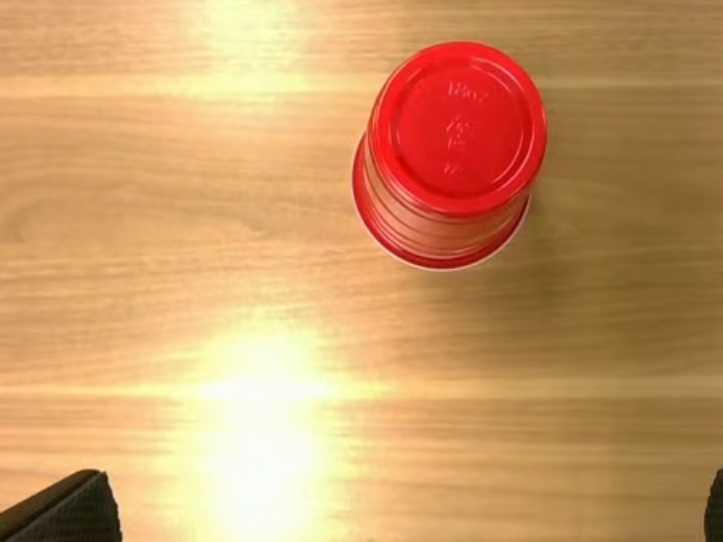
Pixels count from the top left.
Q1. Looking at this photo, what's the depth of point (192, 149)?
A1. 34.1 cm

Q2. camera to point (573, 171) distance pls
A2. 32.8 cm

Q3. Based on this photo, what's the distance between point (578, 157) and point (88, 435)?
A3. 30.2 cm

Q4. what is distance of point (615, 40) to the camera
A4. 32.7 cm

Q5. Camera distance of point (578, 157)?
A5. 32.8 cm

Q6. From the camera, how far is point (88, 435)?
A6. 34.4 cm

